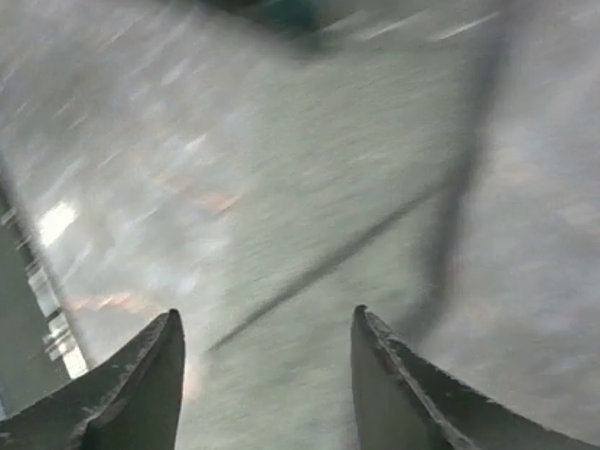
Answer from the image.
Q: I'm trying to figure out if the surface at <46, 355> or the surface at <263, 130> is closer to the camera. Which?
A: The surface at <263, 130>
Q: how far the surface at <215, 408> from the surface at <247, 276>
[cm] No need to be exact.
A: 6 cm
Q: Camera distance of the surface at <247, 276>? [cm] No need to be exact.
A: 27 cm
